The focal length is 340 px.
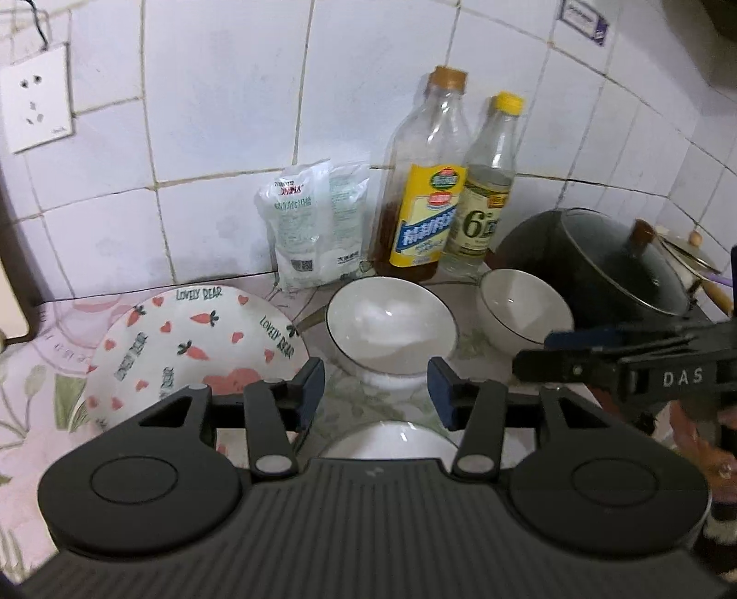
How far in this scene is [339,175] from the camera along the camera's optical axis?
1.131ft

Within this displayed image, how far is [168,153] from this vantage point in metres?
0.276

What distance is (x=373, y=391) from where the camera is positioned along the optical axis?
1.026 ft

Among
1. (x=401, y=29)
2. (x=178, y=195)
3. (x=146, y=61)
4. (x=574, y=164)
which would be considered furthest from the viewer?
(x=574, y=164)

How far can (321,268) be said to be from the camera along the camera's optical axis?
37.2 centimetres

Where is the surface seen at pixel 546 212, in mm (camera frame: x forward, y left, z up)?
(547, -311, 126)

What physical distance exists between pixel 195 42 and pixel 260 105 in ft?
0.307

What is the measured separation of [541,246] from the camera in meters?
0.537

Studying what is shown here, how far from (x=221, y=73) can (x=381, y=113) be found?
0.171 m

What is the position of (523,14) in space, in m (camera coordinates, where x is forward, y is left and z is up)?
(0.286, -0.183, 0.324)

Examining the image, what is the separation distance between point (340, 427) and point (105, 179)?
334mm

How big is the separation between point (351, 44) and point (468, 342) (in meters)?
0.340

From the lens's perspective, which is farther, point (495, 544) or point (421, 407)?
point (421, 407)

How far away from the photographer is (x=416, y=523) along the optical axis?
45 mm

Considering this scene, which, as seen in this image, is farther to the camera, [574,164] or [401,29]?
[574,164]

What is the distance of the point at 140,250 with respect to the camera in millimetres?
328

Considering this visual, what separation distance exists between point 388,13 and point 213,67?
17.4cm

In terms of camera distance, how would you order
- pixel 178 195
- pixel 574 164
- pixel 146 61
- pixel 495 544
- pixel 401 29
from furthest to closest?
pixel 574 164 → pixel 178 195 → pixel 401 29 → pixel 146 61 → pixel 495 544

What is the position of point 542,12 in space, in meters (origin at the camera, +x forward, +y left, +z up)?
(0.287, -0.215, 0.341)

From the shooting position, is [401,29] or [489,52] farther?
[489,52]

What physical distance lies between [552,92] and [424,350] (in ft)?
1.293

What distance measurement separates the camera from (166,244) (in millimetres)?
340

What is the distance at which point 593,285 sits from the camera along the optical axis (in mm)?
372
